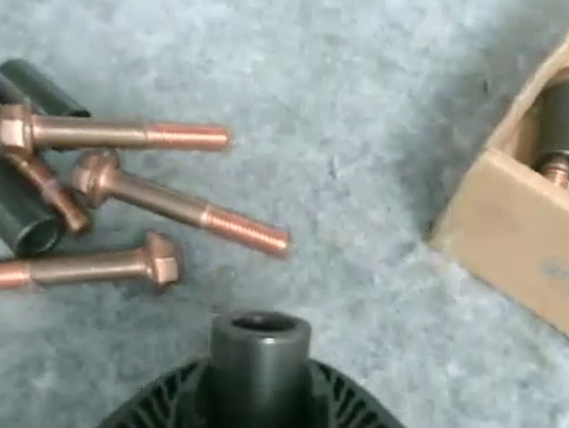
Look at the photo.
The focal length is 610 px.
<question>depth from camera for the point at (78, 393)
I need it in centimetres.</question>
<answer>The point at (78, 393) sits about 17.4 centimetres away.</answer>
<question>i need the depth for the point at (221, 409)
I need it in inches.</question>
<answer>4.6 inches from the camera.</answer>
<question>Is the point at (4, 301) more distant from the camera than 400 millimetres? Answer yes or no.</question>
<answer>No.</answer>
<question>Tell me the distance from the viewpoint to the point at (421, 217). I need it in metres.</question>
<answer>Around 0.215 metres.</answer>
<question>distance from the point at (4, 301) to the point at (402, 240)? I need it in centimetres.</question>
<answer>About 12.9 centimetres, straight-line.</answer>
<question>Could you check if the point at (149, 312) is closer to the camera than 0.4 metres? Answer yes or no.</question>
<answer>Yes.</answer>
